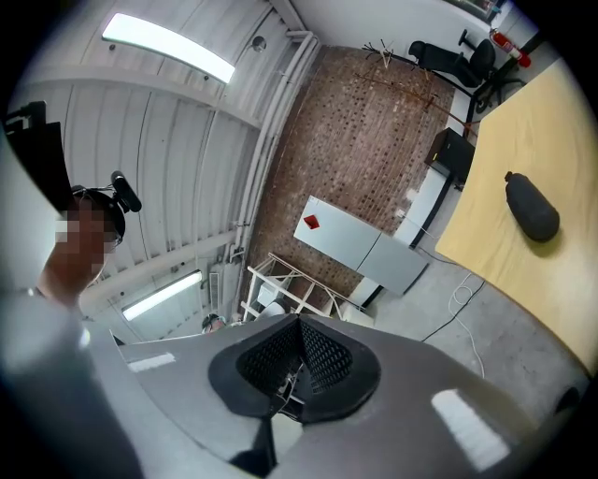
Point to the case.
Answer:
[532, 210]

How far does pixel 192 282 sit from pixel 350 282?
2.48m

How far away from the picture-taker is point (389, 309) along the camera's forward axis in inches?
61.72

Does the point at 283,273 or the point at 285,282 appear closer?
the point at 285,282

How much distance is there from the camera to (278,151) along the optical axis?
2.04 metres

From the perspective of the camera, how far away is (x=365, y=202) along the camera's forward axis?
5.941 ft

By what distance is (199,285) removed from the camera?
2.18m

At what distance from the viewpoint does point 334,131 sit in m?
1.66

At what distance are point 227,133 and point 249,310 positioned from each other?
287.0 cm

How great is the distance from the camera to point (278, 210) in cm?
235.1

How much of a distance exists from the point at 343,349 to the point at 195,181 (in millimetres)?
2160

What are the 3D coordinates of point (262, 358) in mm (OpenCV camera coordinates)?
(-23, 69, 69)

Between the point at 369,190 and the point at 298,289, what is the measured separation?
2093 millimetres

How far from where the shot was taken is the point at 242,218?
2188 mm

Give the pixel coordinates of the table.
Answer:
(537, 141)

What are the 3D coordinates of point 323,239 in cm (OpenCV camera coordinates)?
(25.7, -3.3, 156.0)

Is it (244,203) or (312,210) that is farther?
(244,203)

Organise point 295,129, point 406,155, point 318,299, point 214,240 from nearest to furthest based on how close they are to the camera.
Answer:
1. point 406,155
2. point 295,129
3. point 214,240
4. point 318,299

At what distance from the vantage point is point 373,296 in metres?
2.14
